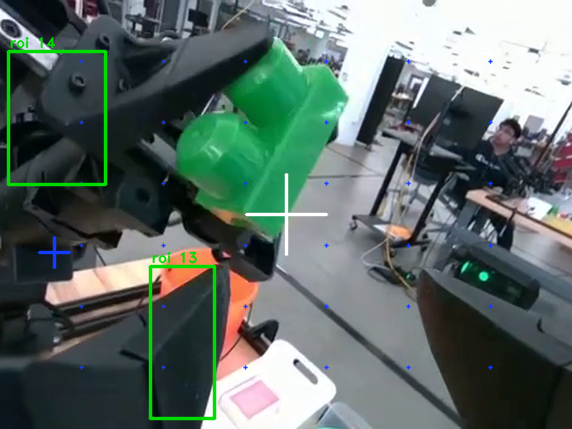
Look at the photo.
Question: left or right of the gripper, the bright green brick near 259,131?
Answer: left

